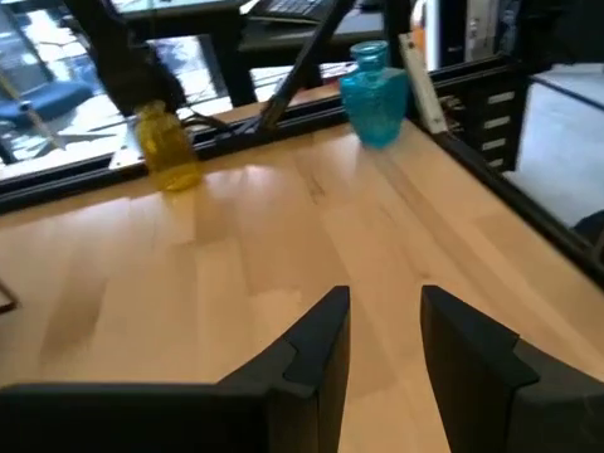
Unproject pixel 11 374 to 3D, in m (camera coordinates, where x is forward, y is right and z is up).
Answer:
(0.368, -0.243, -0.125)

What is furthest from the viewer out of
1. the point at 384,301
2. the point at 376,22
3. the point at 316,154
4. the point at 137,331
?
the point at 376,22

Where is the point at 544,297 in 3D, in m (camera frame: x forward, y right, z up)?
(0.315, 0.200, -0.059)

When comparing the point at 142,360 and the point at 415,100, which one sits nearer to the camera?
the point at 142,360

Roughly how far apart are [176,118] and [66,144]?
2229 millimetres

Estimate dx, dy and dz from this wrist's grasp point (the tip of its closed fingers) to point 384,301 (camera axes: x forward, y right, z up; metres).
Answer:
(0.238, 0.050, -0.044)

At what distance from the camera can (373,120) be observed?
20.92 inches

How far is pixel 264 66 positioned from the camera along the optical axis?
88.3 centimetres

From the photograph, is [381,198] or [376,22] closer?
[381,198]

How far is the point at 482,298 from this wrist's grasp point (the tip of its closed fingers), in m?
0.258

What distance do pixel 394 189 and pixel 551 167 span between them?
5.402 feet

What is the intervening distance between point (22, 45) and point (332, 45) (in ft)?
8.757

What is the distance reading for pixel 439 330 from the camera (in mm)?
85

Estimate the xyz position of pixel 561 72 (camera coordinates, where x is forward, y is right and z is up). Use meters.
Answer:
(2.497, 1.706, 1.016)

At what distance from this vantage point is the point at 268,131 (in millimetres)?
614

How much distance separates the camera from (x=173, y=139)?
1.740 feet

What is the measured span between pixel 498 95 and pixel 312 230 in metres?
0.438

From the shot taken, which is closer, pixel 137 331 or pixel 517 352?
pixel 517 352

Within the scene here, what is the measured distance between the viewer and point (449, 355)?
8.0 cm

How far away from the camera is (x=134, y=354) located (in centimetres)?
35.7

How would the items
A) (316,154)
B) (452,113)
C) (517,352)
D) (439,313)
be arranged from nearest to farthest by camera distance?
(517,352)
(439,313)
(316,154)
(452,113)

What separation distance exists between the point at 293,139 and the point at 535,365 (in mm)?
580

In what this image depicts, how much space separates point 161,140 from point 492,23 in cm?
316.3

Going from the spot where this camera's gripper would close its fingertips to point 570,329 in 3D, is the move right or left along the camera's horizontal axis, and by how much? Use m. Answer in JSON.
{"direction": "right", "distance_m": 0.183}

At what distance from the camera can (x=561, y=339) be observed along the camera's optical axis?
0.931ft

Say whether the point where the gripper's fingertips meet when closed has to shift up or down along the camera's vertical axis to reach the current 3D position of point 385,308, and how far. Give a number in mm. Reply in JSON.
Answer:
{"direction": "down", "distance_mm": 50}

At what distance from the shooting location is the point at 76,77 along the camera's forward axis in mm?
2723
